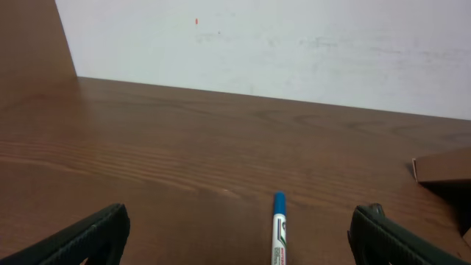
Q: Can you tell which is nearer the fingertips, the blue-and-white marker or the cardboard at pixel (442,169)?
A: the blue-and-white marker
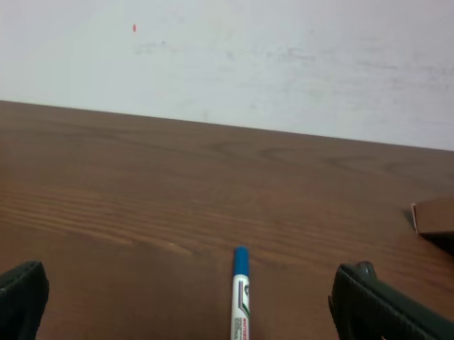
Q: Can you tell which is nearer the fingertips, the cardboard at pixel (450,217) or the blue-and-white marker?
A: the blue-and-white marker
